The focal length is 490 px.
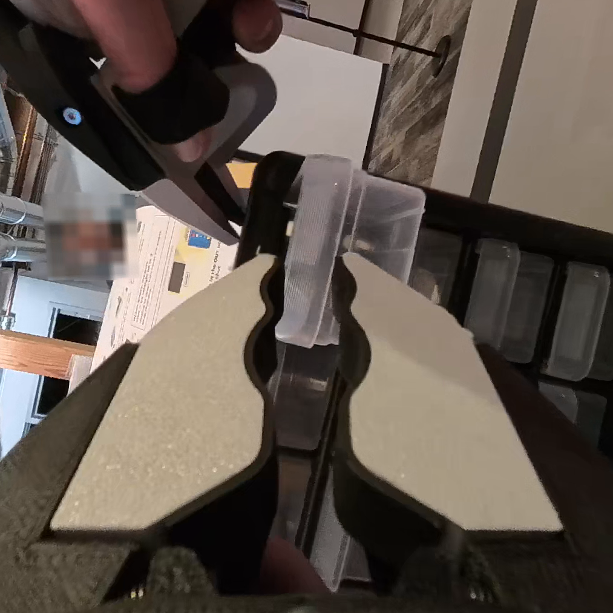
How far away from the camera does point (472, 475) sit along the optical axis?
0.07 meters

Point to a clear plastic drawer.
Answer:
[356, 221]

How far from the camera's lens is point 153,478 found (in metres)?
0.07

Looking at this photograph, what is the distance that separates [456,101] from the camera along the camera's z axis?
24.38 inches

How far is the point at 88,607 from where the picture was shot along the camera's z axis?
0.06 metres

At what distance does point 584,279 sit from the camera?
22.7 centimetres

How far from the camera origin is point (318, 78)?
15.112 feet
